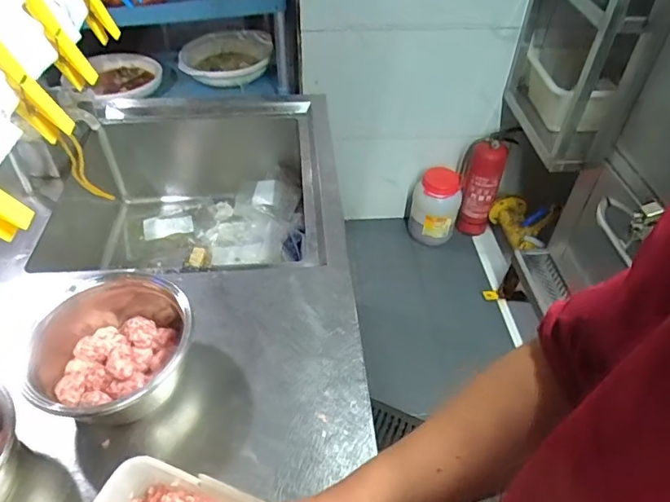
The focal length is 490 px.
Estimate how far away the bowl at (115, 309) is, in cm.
67.6
